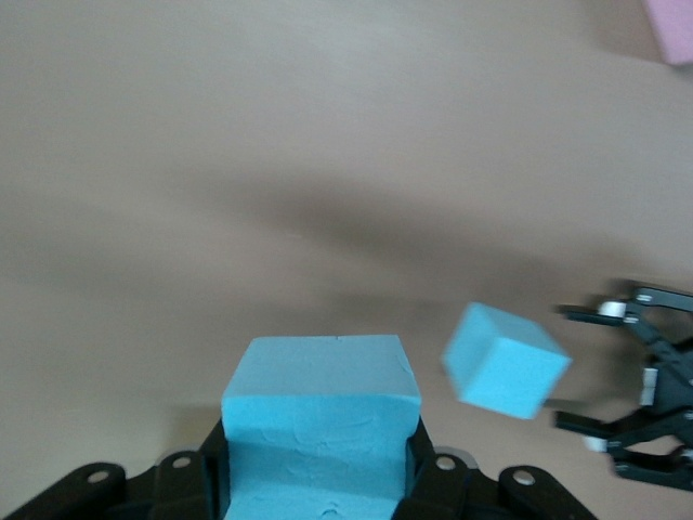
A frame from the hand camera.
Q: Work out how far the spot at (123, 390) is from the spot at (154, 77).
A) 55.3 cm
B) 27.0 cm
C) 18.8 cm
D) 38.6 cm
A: B
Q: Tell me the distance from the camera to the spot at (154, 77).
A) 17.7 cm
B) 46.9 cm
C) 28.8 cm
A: C
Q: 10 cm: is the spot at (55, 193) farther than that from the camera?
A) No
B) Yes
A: B
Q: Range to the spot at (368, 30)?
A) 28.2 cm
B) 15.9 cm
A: A
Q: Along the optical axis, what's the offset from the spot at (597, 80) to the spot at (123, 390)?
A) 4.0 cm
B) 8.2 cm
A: B
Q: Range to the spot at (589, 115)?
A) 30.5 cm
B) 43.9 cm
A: A
